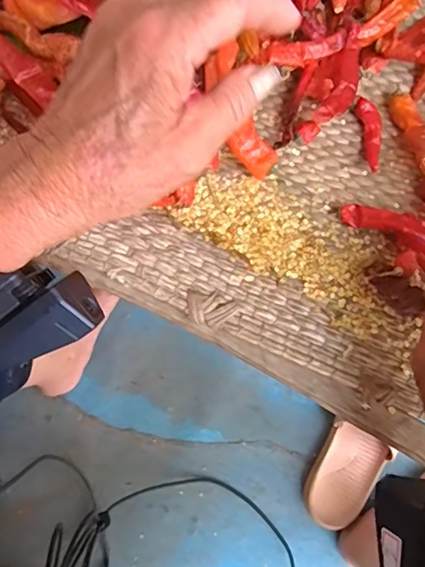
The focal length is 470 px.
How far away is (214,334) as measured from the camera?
28.9 cm

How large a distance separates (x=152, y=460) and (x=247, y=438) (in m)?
0.138

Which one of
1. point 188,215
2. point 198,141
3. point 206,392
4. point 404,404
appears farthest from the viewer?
point 206,392

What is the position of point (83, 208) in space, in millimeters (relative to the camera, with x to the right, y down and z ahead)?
(-52, -30, 195)

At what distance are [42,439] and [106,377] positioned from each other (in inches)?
4.77

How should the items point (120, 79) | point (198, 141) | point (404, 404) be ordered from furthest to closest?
point (404, 404) > point (198, 141) > point (120, 79)

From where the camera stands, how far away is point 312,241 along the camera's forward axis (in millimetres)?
328

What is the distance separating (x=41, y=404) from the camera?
66.4 centimetres

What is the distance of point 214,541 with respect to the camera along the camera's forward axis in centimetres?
63.3

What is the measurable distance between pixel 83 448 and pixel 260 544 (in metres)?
0.279

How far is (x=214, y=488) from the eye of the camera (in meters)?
0.650

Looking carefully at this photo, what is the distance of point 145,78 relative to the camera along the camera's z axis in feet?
0.583

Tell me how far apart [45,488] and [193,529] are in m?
0.212

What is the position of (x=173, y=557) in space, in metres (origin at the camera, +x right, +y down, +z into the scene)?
(-0.053, 0.371, 0.625)

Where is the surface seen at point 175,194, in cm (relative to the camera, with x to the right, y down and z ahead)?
(-2.4, -5.8, 31.4)

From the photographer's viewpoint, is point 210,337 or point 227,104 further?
point 210,337

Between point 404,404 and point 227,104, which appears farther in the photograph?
point 404,404

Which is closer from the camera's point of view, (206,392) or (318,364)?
(318,364)

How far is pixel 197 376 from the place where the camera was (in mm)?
677

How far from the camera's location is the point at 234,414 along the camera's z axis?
673 millimetres

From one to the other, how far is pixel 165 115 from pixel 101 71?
1.10 inches

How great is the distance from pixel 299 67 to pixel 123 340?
0.463m

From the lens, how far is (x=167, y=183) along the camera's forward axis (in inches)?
7.93
